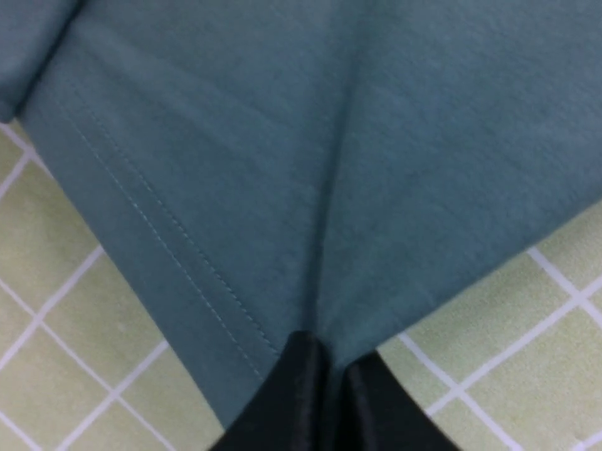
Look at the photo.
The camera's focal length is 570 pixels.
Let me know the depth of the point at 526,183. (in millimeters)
I'd say 138mm.
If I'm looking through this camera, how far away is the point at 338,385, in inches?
3.9in or so.
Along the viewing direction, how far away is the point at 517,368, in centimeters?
The point at 517,368 sits about 17.0cm away.
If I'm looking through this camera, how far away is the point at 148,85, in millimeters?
That's 171mm.
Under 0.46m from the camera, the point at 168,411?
yep
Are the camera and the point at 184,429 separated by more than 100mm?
yep
